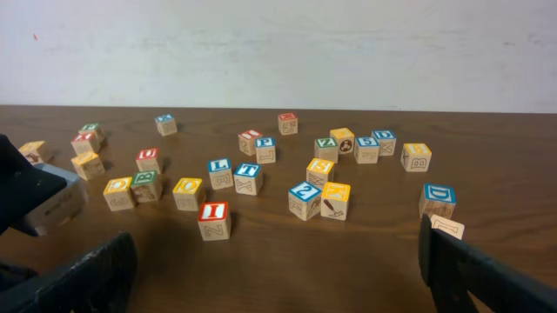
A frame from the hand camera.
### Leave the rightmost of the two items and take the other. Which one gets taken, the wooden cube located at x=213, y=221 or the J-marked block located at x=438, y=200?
the wooden cube

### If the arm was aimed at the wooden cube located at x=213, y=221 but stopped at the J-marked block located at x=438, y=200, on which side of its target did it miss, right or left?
right

